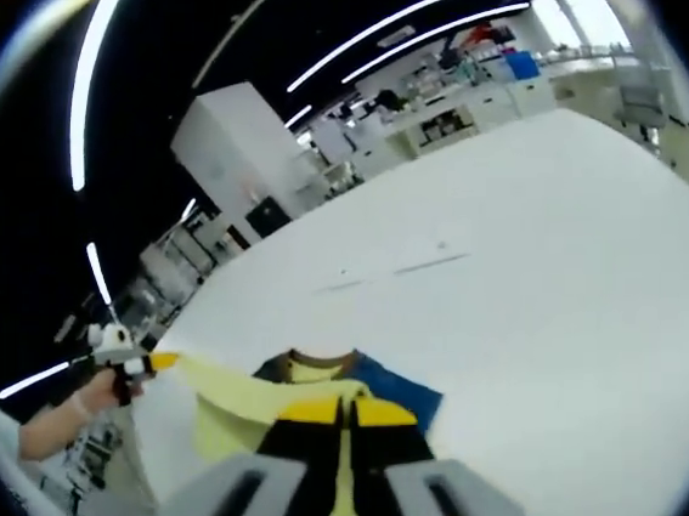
Is the spot at pixel (368, 92) farther from the camera than the spot at pixel (502, 220), or is it the other way around?
the spot at pixel (368, 92)
Compute the depth of the spot at pixel (363, 149) in camera coordinates.
6.9 ft
which is deeper the spot at pixel (366, 137) or the spot at pixel (413, 315)
the spot at pixel (366, 137)
From the camera, how far is the spot at pixel (216, 300)?
3.2 ft
Is the separation between the spot at pixel (236, 176) and the camera under 3.6 ft?
no
